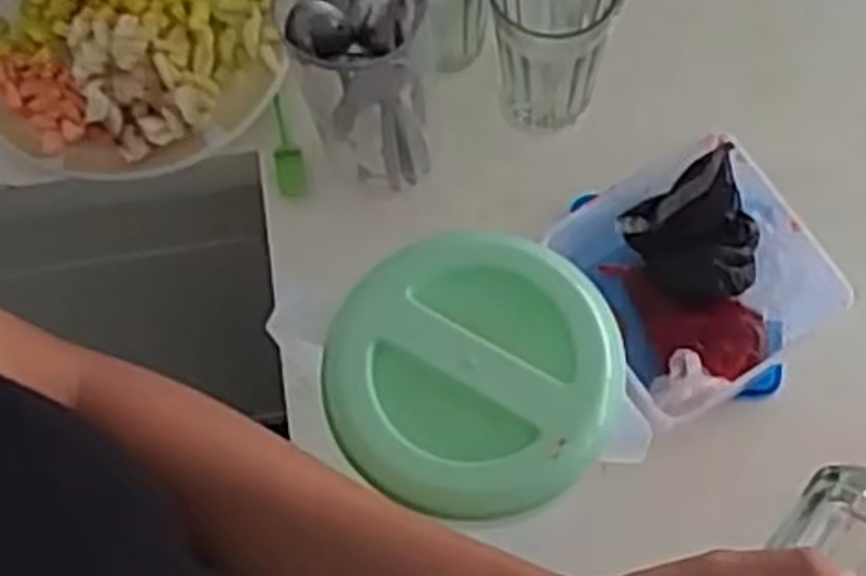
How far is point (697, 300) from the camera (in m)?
0.61
